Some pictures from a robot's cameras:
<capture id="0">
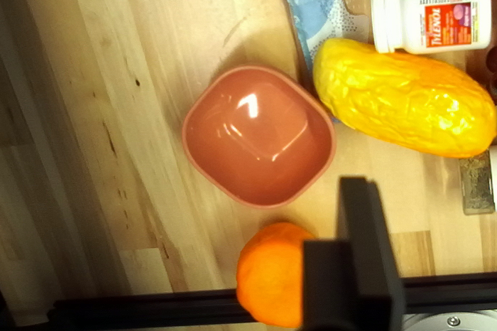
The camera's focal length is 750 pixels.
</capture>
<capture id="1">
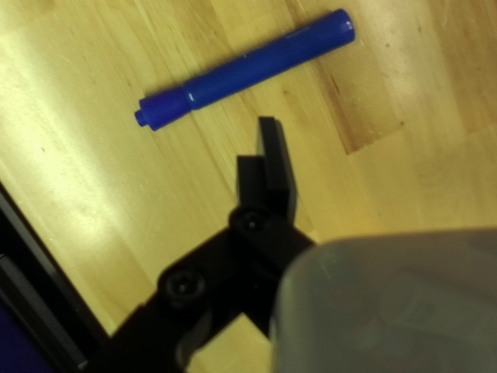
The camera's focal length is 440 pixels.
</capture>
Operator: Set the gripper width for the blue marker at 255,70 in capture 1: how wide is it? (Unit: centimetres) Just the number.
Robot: 1.6
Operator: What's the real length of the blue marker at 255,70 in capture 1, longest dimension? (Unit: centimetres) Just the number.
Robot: 11.9
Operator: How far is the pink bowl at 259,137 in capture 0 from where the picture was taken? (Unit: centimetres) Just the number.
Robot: 52.1
